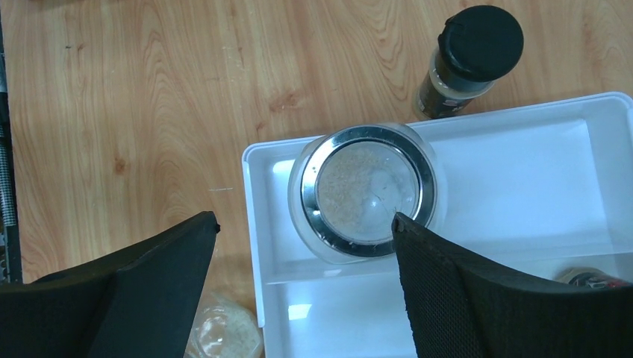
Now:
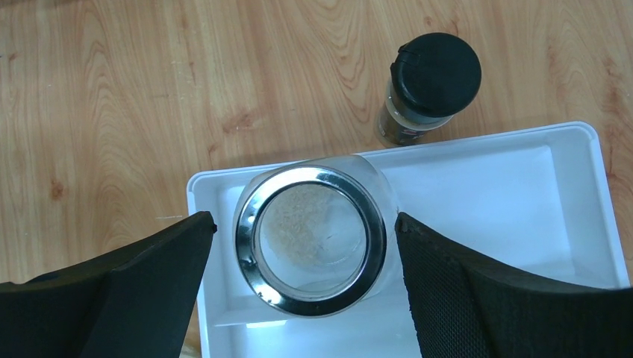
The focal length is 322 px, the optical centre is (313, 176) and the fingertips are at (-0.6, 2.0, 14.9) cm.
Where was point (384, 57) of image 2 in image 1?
[421, 38]
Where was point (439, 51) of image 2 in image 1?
[484, 21]
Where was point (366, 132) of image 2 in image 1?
[404, 109]
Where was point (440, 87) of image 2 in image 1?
[484, 54]
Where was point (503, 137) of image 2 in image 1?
[541, 108]
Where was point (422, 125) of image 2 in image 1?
[464, 93]
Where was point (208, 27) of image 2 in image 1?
[255, 15]
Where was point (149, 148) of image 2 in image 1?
[202, 127]
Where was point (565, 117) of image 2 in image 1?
[601, 91]
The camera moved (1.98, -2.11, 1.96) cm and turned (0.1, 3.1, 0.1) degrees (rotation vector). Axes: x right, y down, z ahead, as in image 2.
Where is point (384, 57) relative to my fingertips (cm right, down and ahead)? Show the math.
Match in image 1: (421, 38)
Lens distortion: small
Without the rotation = (421, 38) rotated by (-0.1, -3.1, -0.1) degrees = (402, 41)
Parallax in x = 402 - 384 = 18 px
Pixels from centre = 402 - 313 = 89 px
Depth = (focal length * move right - pixels from centre * move ahead) / parallax = (322 * 1.98 - 89 * 1.96) / 18 = (637.56 - 174.44) / 18 = 463.12 / 18 = 25.7 cm
Right of the camera = (x - centre x) * depth / focal length = (384 - 313) * 25.7 / 322 = 5.7 cm
Down from the camera = (y - centre y) * depth / focal length = (57 - 176) * 25.7 / 322 = -9.5 cm
From the fingertips = (right, down, depth) - fingertips = (5.7, -9.5, 25.7) - (-0.6, 2.0, 14.9) = (6.3, -11.5, 10.8) cm
Would the fingertips close on that exact spot? no
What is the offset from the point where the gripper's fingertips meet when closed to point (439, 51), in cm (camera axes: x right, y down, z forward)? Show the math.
Match in image 1: (484, 21)
Lens distortion: small
Without the rotation = (484, 21) rotated by (-0.1, -3.1, -0.1) degrees = (462, 26)
Parallax in y = 26 - 51 = -25 px
Pixels from centre = 26 - 176 = -150 px
Depth = (focal length * move down - pixels from centre * move ahead) / parallax = (322 * (-2.11) - (-150) * 1.96) / (-25) = (-679.42 - (-294)) / (-25) = -385.42 / (-25) = 15.4 cm
Right of the camera = (x - centre x) * depth / focal length = (439 - 313) * 15.4 / 322 = 6.0 cm
Down from the camera = (y - centre y) * depth / focal length = (51 - 176) * 15.4 / 322 = -6.0 cm
From the fingertips = (right, down, depth) - fingertips = (6.0, -6.0, 15.4) - (-0.6, 2.0, 14.9) = (6.6, -8.0, 0.5) cm
Would the fingertips close on that exact spot? no
